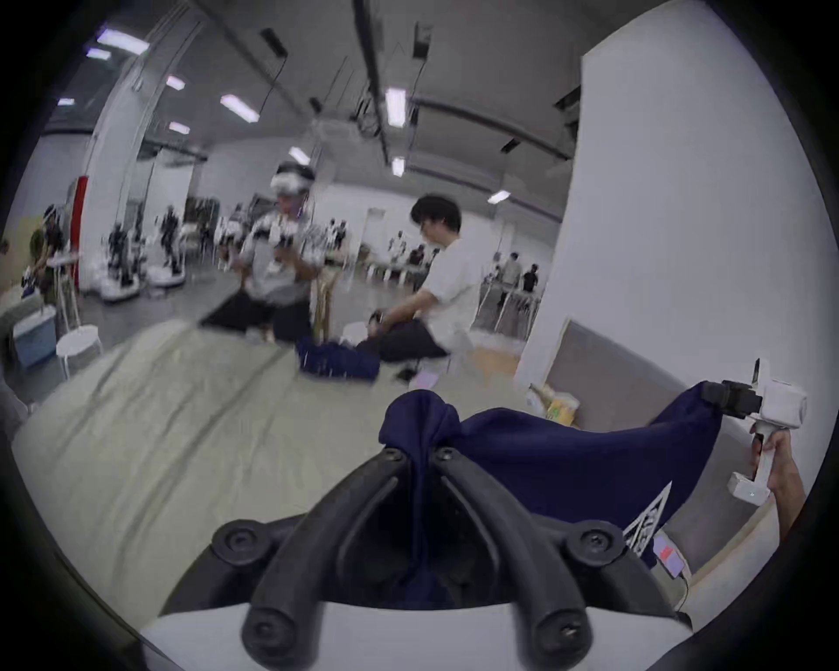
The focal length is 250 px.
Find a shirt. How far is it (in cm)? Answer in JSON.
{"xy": [452, 280], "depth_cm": 107.7}
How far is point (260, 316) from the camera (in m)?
1.109
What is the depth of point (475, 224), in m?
8.120
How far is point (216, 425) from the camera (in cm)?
45.6
